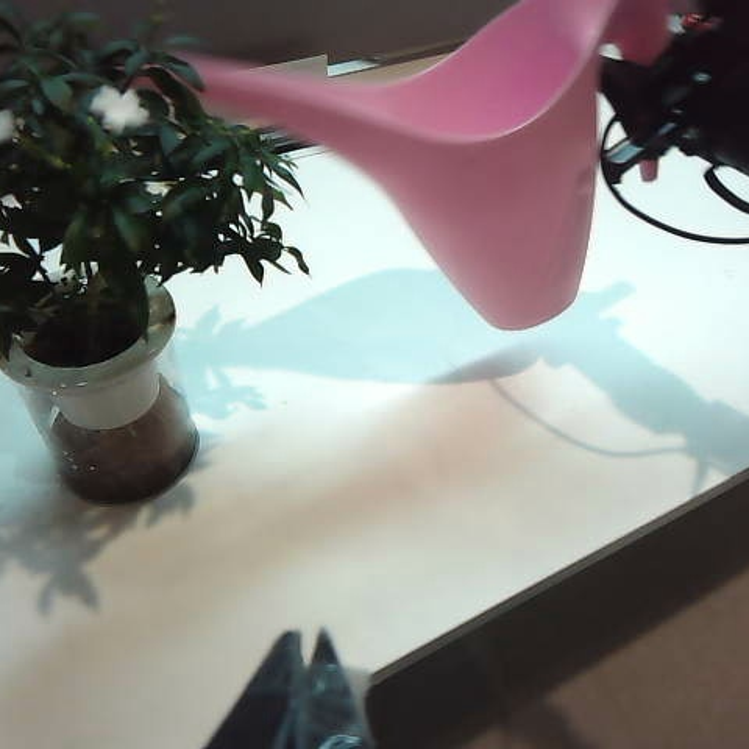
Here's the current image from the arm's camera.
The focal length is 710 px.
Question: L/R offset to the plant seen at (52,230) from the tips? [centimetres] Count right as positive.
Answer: -14.0

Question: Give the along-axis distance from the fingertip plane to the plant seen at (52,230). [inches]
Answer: 9.8

